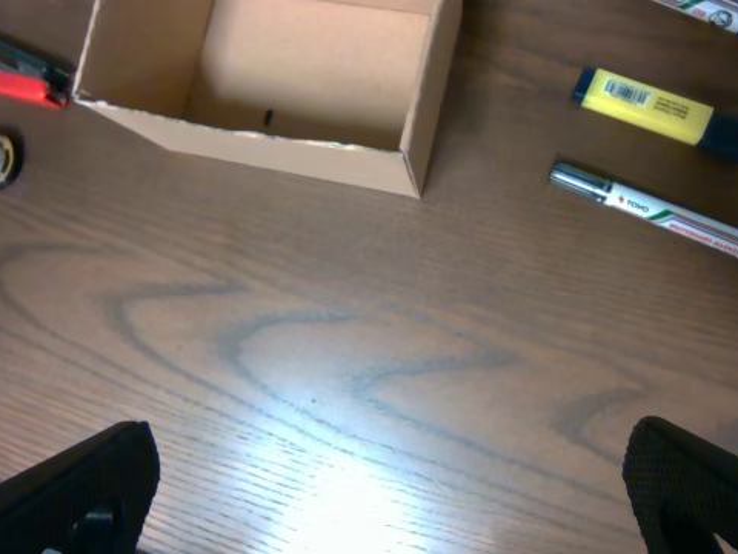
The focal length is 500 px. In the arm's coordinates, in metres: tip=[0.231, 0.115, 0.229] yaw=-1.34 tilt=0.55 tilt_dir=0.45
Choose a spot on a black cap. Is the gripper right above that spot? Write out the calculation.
Black cap: pixel (734, 139)
Where the gripper would land: (435, 364)
Error right in the image ≈ 0.183 m
Error up in the image ≈ 0.139 m
Image right, in the arm's axes = (cos(yaw), sin(yaw)) = (cos(-1.34), sin(-1.34)) = (0.229, -0.973)
Image up, in the arm's axes = (-sin(yaw), cos(yaw)) = (0.973, 0.229)
Move = error right × image right + error up × image up = 0.183 × (0.229, -0.973) + 0.139 × (0.973, 0.229) = (0.177, -0.146) m
New position = tip + move = (0.231, 0.115) + (0.177, -0.146) = (0.408, -0.031) m
Distance to move = √(0.177² + (-0.146)²) = 0.229 m
Lined up (within 0.02 m)? 0.229 ≥ 0.02, so no
